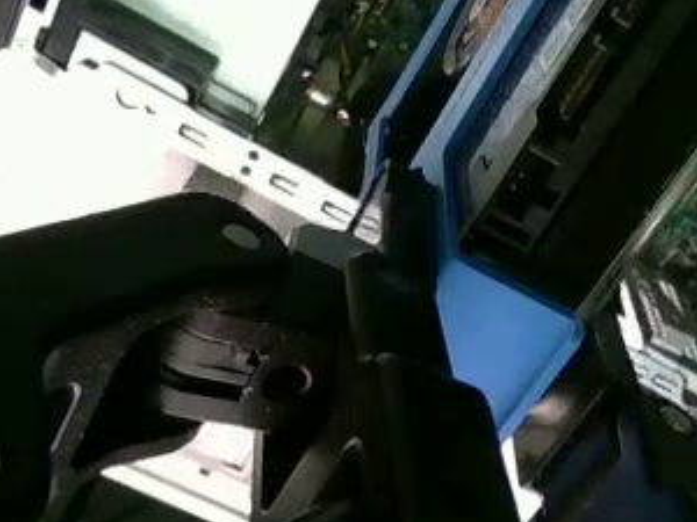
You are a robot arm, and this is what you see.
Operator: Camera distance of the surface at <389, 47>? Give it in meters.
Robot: Approx. 0.482 m.
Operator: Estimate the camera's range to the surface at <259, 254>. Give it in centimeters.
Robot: Approx. 10.8 cm.
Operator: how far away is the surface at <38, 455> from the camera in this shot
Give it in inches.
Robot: Approx. 2.8 in.
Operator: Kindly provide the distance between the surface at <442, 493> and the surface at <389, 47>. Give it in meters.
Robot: Approx. 0.422 m.
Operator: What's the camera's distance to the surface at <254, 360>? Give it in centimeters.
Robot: Approx. 10.8 cm.
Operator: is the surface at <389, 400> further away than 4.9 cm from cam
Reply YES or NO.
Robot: YES.
